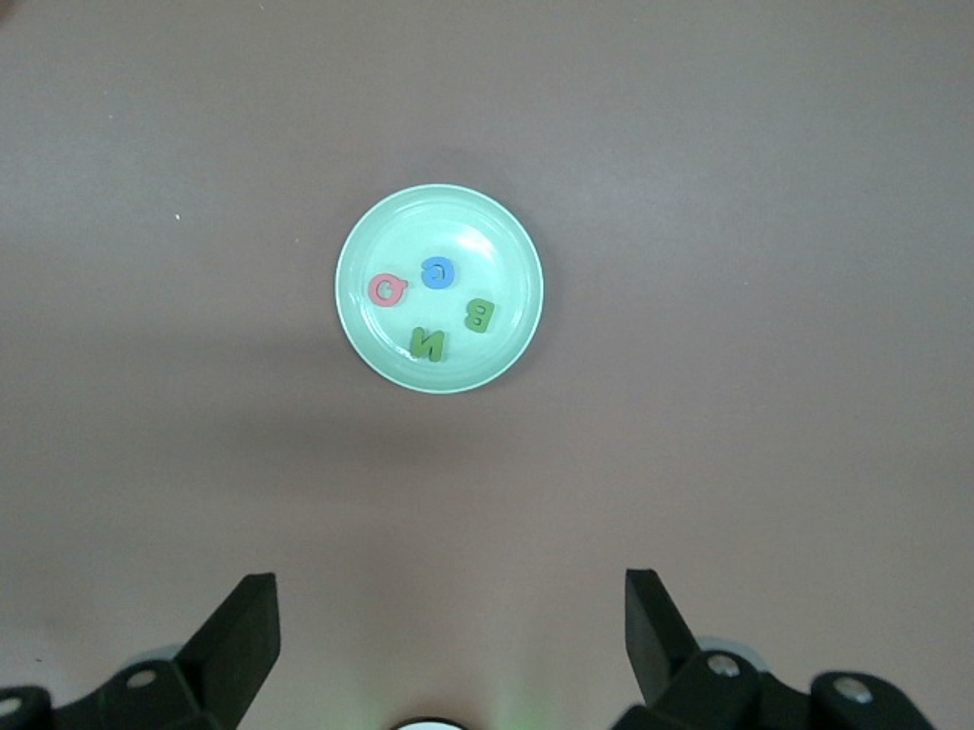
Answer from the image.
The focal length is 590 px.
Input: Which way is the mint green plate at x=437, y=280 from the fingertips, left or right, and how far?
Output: Left 3.7 centimetres
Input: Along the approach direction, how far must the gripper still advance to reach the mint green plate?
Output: About 42.7 centimetres
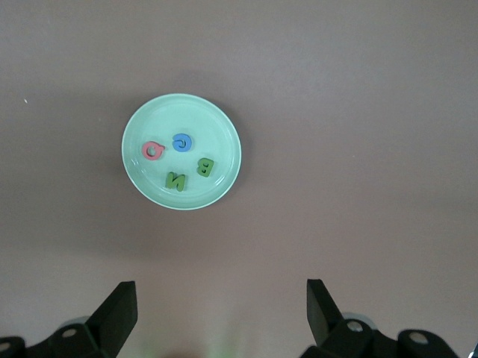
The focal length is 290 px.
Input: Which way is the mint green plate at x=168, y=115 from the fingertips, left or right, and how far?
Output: Left 10.6 centimetres
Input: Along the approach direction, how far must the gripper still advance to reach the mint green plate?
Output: About 33.4 centimetres
